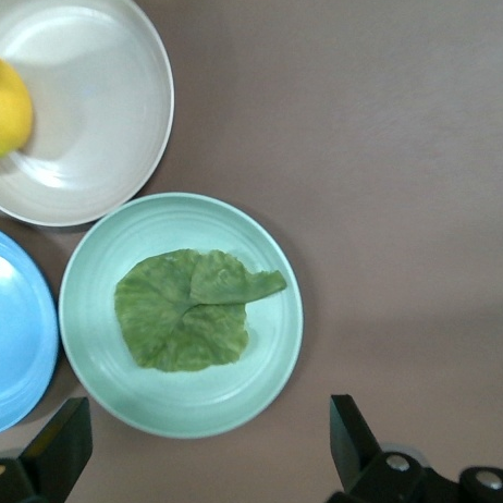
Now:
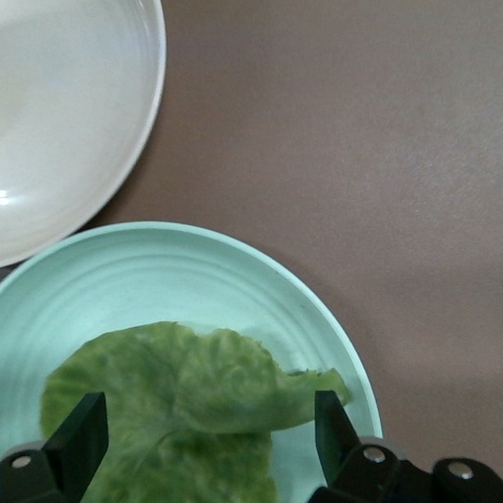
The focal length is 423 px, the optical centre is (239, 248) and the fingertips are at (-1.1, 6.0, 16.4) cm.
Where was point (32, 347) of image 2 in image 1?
[105, 268]
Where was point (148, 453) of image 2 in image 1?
[177, 322]
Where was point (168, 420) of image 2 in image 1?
[187, 301]
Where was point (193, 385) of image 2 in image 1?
[200, 280]
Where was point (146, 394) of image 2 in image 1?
[174, 289]
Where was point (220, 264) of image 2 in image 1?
[212, 215]
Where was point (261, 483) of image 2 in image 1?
[240, 333]
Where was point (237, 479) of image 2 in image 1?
[227, 332]
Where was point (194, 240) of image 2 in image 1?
[196, 201]
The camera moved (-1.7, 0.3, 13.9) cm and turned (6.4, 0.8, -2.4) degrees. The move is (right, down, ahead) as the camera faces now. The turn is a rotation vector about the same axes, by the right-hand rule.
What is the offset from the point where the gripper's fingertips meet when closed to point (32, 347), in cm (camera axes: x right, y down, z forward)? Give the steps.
Same point in image 1: (105, 268)
Lens distortion: small
Without the rotation = (105, 268) rotated by (-6.4, -0.8, 2.4) degrees = (95, 310)
Disparity in x = 95 − 32 = 63 px
Pixels from centre = 95 − 239 = -144 px
Depth = (focal length × move right − pixels from centre × move ahead) / disparity = (423 × (-1.7) − (-144) × 13.9) / 63 = (-719.1 − (-2001.6)) / 63 = 1282.5 / 63 = 20.4 cm
Right of the camera = (x − centre x) × depth / focal length = (32 − 239) × 20.4 / 423 = -10.0 cm
Down from the camera = (y − centre y) × depth / focal length = (347 − 248) × 20.4 / 423 = 4.8 cm
Offset = (right, down, depth) − fingertips = (-10.0, 4.8, 20.4) − (-1.1, 6.0, 16.4) = (-8.9, -1.2, 4.0) cm
Between the fingers? no
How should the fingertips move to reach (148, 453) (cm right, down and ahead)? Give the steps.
Same point in image 1: (177, 322)
Lens distortion: small
Without the rotation = (177, 322) rotated by (-6.4, -0.8, 2.4) degrees = (165, 369)
Disparity in y = 369 − 453 = -84 px
Pixels from centre = 369 − 248 = 121 px
Depth = (focal length × move down − pixels from centre × move ahead) / disparity = (423 × 0.3 − 121 × 13.9) / (-84) = (126.9 − 1681.9) / (-84) = -1555 / (-84) = 18.5 cm
Right of the camera = (x − centre x) × depth / focal length = (148 − 239) × 18.5 / 423 = -4.0 cm
Down from the camera = (y − centre y) × depth / focal length = (453 − 248) × 18.5 / 423 = 9.0 cm
Offset = (right, down, depth) − fingertips = (-4.0, 9.0, 18.5) − (-1.1, 6.0, 16.4) = (-2.9, 3.0, 2.1) cm
Between the fingers? no
